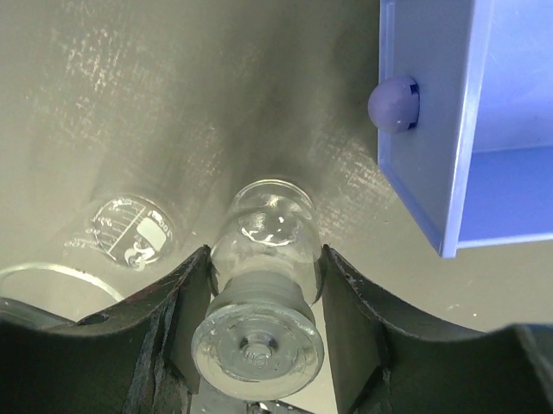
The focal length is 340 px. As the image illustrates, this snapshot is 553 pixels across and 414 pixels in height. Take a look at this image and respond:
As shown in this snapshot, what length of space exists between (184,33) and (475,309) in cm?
21.9

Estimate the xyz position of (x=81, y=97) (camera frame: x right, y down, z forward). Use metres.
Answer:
(-0.089, -0.051, 0.153)

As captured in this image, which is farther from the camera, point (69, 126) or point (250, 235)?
point (69, 126)

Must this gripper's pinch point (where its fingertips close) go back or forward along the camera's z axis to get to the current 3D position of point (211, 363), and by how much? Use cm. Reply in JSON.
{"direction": "back", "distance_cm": 4.7}

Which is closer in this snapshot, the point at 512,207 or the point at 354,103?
the point at 512,207

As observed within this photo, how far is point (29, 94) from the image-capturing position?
6.02 inches

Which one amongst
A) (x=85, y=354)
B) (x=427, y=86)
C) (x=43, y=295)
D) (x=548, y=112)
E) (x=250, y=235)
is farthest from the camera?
(x=43, y=295)

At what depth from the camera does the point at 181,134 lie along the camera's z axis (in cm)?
16.1

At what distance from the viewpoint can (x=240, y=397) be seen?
107 millimetres

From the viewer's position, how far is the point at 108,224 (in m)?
0.18

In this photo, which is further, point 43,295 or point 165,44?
point 43,295

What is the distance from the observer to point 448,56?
0.09 m

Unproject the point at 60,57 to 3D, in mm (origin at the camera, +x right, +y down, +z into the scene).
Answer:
(-94, -67, 146)

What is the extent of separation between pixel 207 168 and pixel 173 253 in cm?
5.5

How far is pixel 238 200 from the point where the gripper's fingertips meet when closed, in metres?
0.03

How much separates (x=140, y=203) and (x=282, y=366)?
116 millimetres

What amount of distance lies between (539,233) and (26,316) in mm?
267

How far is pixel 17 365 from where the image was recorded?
1.43 inches

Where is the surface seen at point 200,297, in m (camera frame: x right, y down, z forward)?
(-0.025, 0.029, 0.113)

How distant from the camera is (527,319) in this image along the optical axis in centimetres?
20.8

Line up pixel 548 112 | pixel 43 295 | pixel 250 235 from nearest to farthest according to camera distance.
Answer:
pixel 250 235
pixel 548 112
pixel 43 295

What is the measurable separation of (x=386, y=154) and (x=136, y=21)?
12.2cm

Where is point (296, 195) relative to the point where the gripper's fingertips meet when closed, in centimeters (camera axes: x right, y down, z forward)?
(1.3, -2.7, 1.3)

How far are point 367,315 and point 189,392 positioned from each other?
5.8 cm

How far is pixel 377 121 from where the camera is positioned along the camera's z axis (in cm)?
11.8

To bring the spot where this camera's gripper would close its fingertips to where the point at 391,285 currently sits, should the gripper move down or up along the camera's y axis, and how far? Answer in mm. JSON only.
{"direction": "down", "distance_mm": 24}

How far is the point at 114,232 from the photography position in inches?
7.26
